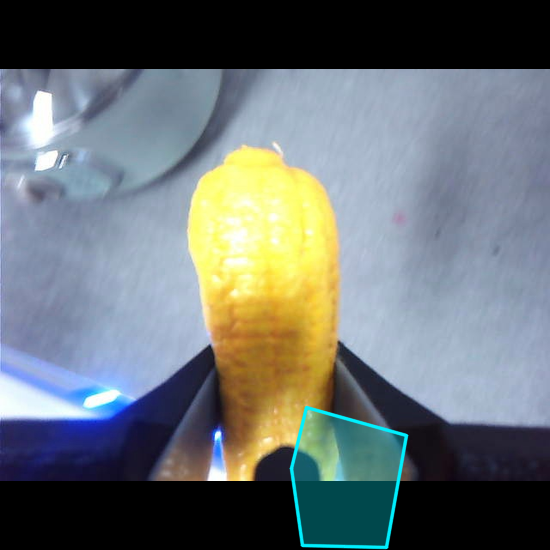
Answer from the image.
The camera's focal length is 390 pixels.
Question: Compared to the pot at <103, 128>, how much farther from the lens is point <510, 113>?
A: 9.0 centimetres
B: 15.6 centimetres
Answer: A

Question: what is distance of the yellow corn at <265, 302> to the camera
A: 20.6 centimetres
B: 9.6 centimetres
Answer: B

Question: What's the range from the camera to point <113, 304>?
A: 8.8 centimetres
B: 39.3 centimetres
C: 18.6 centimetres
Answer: B

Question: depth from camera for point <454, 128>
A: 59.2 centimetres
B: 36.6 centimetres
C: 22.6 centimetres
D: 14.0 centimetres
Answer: B

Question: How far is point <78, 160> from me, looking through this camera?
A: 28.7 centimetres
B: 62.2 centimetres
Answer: A

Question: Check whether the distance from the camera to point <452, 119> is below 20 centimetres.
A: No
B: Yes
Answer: A

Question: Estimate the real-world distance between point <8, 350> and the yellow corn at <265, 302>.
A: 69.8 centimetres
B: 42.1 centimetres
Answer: B

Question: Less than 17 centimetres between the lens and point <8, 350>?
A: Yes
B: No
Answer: B

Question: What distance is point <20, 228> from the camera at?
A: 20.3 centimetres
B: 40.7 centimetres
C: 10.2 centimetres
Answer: B

